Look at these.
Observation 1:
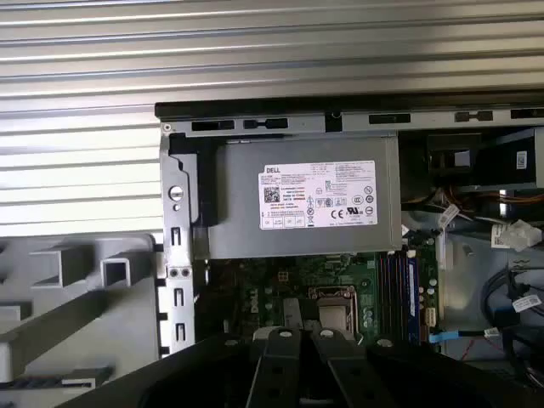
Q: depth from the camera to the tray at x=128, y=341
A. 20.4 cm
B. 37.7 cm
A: B
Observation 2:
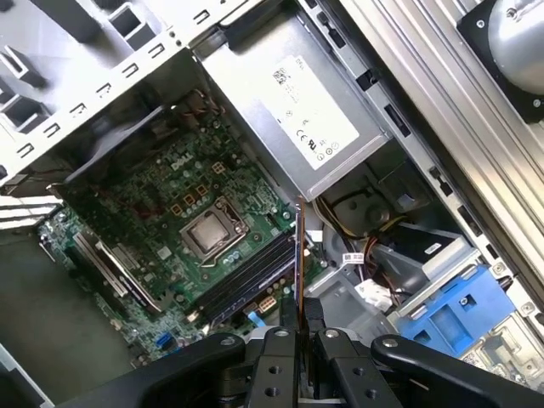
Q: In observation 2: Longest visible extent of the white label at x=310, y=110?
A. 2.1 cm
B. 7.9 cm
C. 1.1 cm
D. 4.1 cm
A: B
